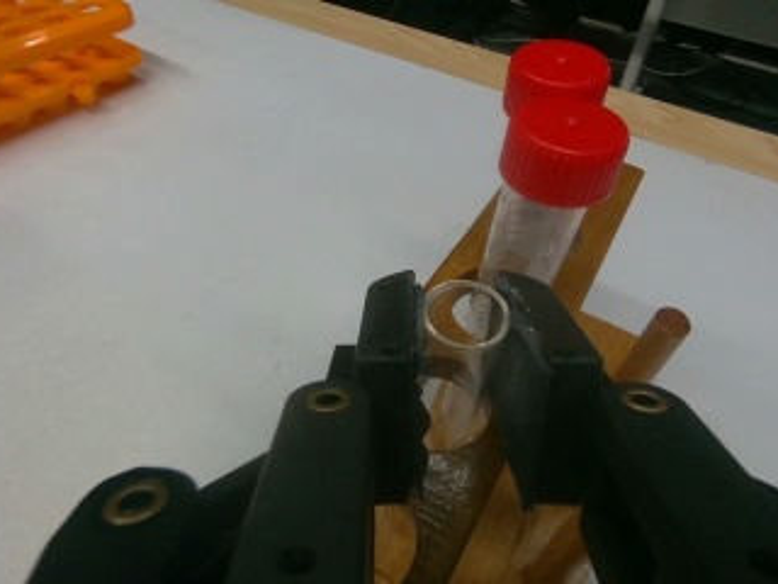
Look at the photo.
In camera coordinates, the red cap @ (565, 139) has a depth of 0.09 m.
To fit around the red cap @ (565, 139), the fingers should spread 0.02 m.
